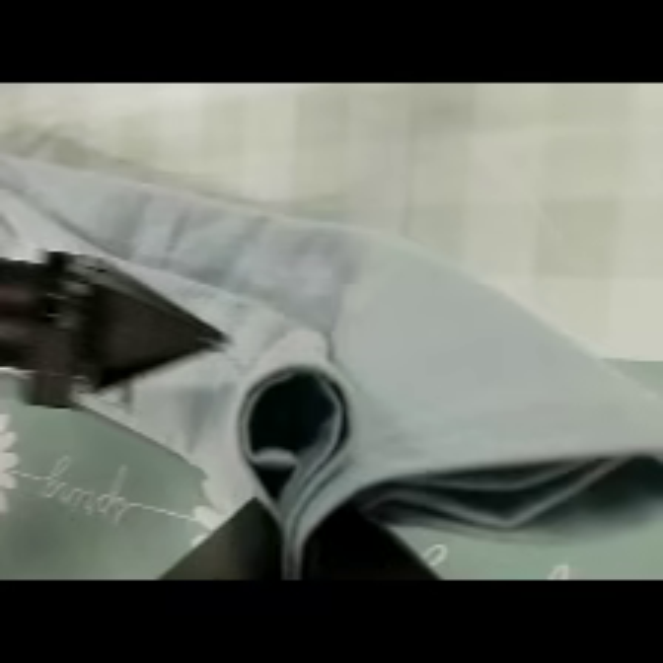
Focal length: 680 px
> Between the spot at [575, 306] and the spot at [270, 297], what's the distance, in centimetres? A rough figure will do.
19
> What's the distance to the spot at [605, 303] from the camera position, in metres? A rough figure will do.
0.34
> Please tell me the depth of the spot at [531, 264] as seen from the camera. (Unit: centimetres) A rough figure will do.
36
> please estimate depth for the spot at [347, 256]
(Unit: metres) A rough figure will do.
0.41
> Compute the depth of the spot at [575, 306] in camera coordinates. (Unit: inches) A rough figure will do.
14
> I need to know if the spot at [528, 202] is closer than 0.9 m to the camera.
Yes.
